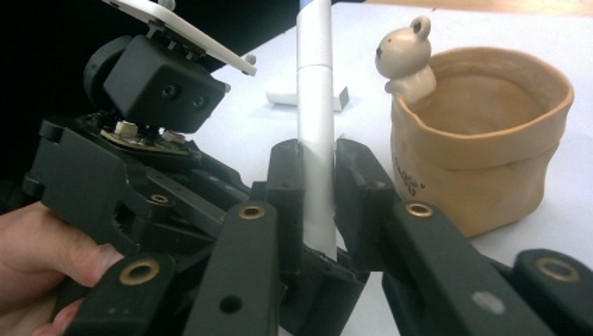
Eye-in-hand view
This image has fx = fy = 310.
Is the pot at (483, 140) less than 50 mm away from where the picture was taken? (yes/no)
no
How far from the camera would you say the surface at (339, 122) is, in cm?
28.3 cm
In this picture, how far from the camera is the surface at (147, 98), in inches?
5.3 in
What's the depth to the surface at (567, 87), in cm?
12.1 cm
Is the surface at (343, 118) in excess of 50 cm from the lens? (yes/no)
no
